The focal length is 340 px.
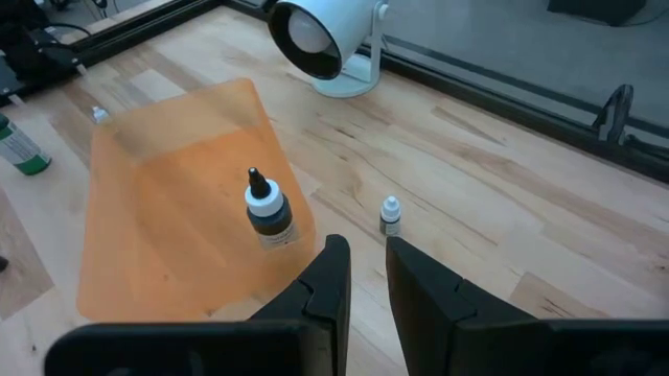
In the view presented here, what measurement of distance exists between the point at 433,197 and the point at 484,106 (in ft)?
0.561

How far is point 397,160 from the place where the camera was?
40.6 centimetres

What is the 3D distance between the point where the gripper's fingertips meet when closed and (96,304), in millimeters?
256

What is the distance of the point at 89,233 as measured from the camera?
0.937ft

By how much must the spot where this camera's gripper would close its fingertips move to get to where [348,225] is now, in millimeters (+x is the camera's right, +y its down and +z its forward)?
(2, 16, 246)

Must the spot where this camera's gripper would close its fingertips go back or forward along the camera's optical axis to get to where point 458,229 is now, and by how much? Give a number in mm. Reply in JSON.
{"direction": "forward", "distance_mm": 232}

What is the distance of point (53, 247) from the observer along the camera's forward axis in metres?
0.366

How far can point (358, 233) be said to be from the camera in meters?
0.347

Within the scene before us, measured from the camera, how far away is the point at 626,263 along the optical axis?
0.999 feet

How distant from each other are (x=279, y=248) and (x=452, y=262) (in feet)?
0.537

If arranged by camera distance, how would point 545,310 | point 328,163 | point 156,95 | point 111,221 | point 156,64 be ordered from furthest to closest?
point 156,64
point 156,95
point 328,163
point 111,221
point 545,310

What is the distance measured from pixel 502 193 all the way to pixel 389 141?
5.68 inches

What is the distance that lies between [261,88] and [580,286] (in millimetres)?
470

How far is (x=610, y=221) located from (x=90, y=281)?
0.471m

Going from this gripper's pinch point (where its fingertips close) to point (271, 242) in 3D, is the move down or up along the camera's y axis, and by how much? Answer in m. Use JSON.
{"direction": "down", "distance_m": 0.025}

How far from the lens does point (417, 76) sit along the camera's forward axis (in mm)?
494

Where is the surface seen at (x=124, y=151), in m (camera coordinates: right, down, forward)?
(-0.261, -0.050, 0.415)

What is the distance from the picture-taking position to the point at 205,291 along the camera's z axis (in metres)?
0.301

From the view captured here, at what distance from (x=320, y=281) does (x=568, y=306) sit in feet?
0.991

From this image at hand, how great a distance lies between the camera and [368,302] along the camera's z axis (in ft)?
0.990

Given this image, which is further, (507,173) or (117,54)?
(117,54)

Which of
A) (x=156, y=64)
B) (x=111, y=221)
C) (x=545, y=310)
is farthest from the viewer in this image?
(x=156, y=64)

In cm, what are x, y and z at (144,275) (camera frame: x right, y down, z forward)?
(-19.2, 8.3, 33.7)

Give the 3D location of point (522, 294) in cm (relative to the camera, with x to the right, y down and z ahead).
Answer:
(16.2, 8.9, 29.5)

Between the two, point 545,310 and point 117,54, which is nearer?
point 545,310

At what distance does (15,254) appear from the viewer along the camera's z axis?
14.34 inches

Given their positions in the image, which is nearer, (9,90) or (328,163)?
(328,163)
